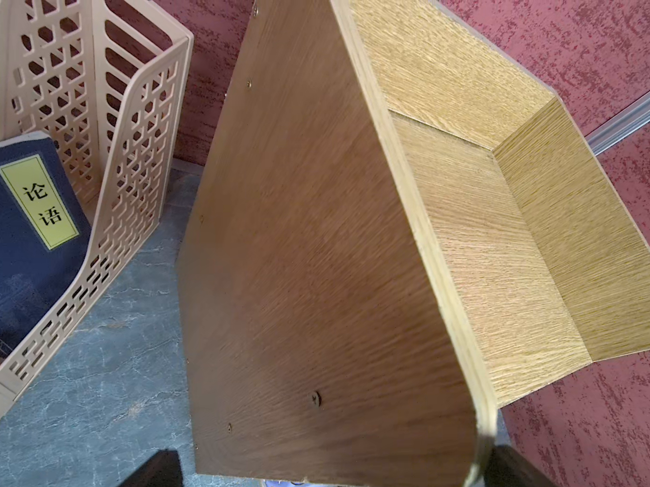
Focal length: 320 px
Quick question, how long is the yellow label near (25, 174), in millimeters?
The longest visible dimension of the yellow label near (25, 174) is 85 millimeters.
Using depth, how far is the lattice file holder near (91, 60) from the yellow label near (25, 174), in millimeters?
distance from the lattice file holder near (91, 60) to the yellow label near (25, 174) is roughly 116 millimeters
